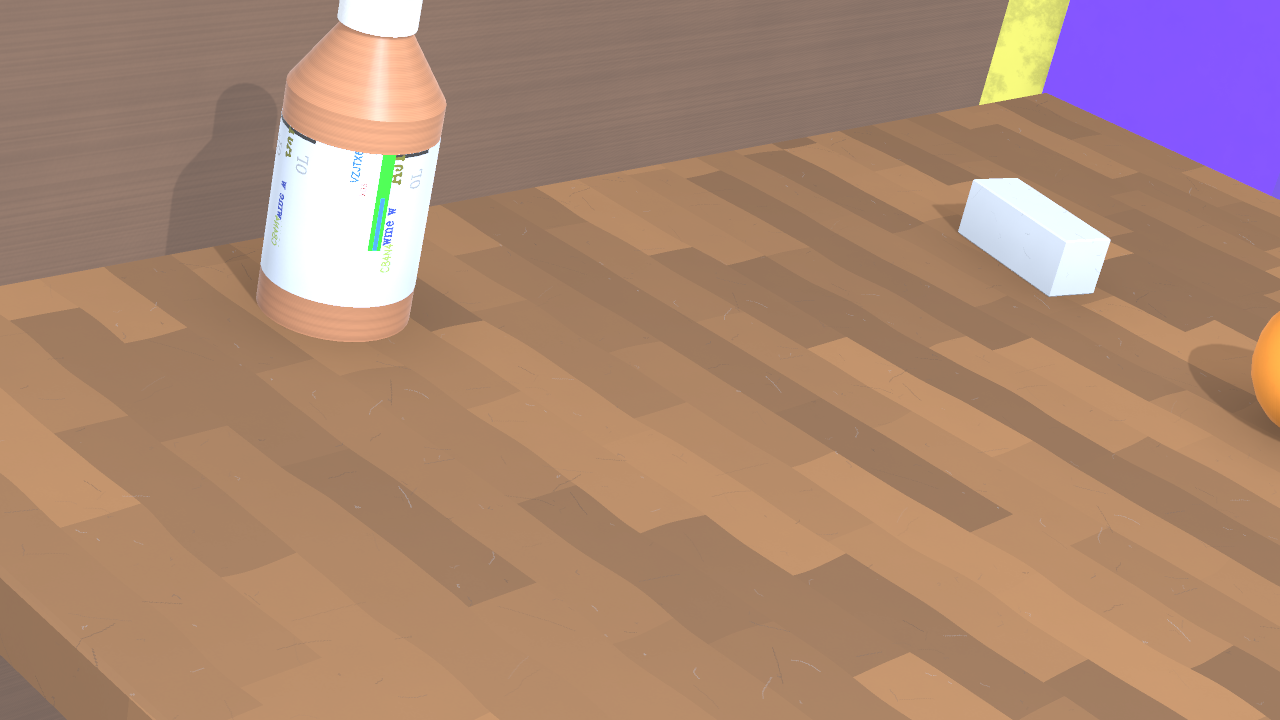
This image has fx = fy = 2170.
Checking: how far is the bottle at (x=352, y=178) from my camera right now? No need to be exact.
799 mm
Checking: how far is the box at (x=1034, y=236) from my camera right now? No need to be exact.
1022 mm
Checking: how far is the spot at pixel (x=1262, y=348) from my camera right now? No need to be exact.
918 mm
